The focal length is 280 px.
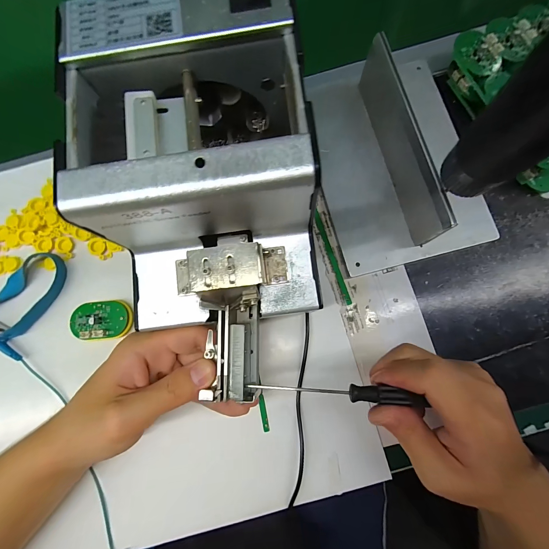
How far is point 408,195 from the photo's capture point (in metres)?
0.246

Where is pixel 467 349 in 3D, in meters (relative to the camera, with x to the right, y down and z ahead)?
(0.170, 0.066, 0.247)

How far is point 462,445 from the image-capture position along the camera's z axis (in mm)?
165

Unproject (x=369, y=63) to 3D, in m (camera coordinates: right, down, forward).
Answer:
(0.087, -0.191, 0.254)

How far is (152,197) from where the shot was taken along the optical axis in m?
0.131

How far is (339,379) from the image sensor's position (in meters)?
0.250

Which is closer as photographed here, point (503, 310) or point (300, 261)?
point (300, 261)

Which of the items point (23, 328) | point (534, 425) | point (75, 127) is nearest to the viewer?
point (75, 127)

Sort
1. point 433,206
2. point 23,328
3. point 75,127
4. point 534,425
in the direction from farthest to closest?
1. point 23,328
2. point 534,425
3. point 433,206
4. point 75,127

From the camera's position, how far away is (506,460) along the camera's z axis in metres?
0.164

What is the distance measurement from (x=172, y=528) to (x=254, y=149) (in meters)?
0.308

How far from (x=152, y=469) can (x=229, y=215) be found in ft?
0.772

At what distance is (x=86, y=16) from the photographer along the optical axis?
0.146 meters

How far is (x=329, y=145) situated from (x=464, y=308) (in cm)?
19.8

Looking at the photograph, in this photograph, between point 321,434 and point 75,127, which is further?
point 321,434

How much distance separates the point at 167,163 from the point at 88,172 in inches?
1.50

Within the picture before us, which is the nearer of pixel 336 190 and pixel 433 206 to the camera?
pixel 433 206

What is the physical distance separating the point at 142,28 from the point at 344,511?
1.743 feet

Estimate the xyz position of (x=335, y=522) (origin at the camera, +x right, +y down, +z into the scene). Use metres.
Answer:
(0.079, 0.325, 0.368)

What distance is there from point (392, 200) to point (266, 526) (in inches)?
15.73

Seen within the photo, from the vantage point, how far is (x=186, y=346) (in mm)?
209

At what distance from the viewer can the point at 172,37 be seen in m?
0.142

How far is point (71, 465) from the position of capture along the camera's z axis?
185 millimetres
